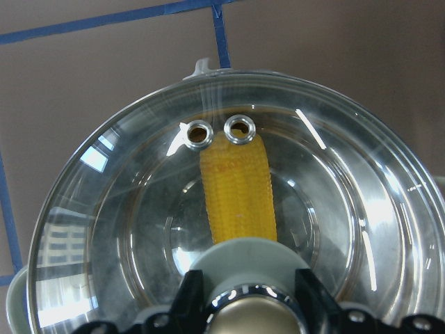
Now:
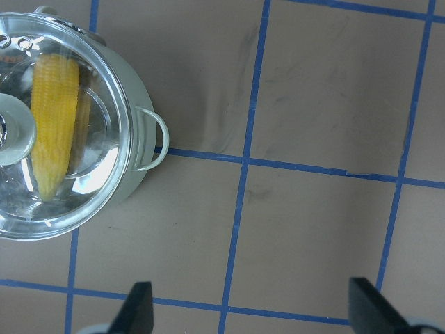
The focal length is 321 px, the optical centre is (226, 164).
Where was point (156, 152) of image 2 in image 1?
hidden
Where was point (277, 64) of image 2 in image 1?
out of view
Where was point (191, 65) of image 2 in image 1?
[379, 87]
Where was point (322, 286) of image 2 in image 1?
out of view
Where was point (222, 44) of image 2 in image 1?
[415, 44]
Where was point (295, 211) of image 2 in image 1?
out of view
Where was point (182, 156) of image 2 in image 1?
hidden
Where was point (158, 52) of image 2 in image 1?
[327, 83]
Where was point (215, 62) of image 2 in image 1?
[412, 71]
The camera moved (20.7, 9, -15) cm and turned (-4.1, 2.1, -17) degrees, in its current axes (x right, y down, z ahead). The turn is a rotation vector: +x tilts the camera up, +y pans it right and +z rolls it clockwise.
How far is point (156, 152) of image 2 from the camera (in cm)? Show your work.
In image 1: hidden, so can't triangulate
Estimated depth ~ 47.9 cm
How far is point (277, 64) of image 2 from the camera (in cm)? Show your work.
In image 1: out of view, so can't triangulate
Estimated depth ~ 46.4 cm
